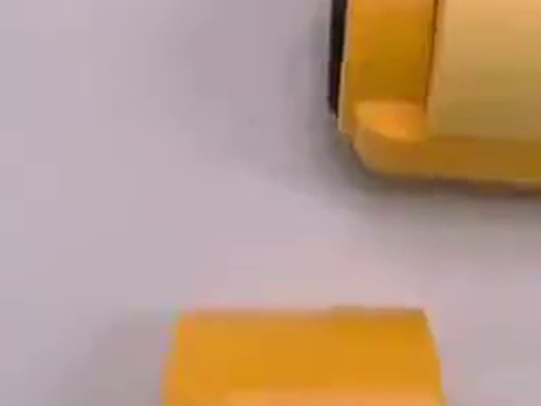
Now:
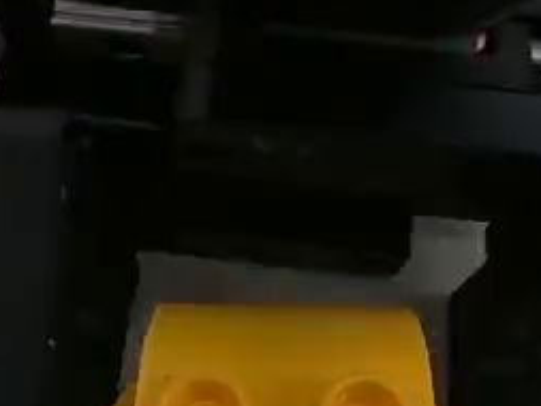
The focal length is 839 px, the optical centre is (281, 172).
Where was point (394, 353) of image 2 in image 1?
moved
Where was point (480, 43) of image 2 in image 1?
out of view
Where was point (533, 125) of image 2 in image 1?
out of view
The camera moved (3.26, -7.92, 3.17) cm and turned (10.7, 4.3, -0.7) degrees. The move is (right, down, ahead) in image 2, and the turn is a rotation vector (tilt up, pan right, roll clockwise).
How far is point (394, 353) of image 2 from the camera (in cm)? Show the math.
Match in image 1: it moved, so can't triangulate
Depth: about 9.6 cm
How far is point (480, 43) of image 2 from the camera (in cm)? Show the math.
Match in image 1: out of view, so can't triangulate
Depth: about 11.2 cm
